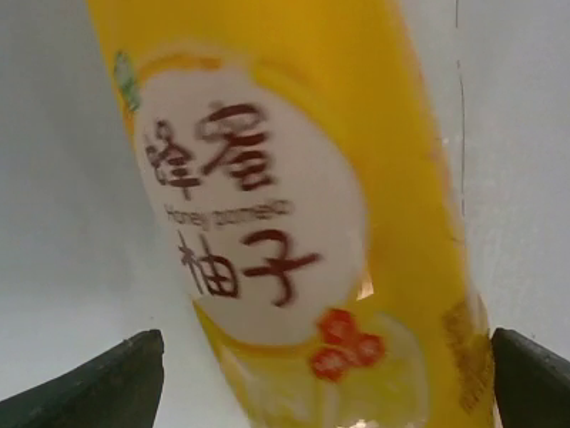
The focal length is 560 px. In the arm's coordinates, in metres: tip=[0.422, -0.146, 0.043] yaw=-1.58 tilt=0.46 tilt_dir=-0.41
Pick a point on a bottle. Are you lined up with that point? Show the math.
Bottle: at (262, 64)
Going straight down, the gripper lands at: (325, 341)
Offset right in the image ~ -0.015 m
Offset up in the image ~ 0.074 m
Image right, in the arm's axes = (cos(yaw), sin(yaw)) = (cos(-1.58), sin(-1.58)) = (-0.009, -1.000)
Image up, in the arm's axes = (-sin(yaw), cos(yaw)) = (1.000, -0.009)
Move = offset right * image right + offset up * image up = -0.015 * (-0.009, -1.000) + 0.074 * (1.000, -0.009) = (0.074, 0.014) m
Target = tip + move = (0.422, -0.146) + (0.074, 0.014) = (0.496, -0.132) m
Distance to move = sqrt(0.074**2 + 0.014**2) = 0.075 m
Lined up (within 0.02 m)? 0.075 >= 0.02, so no
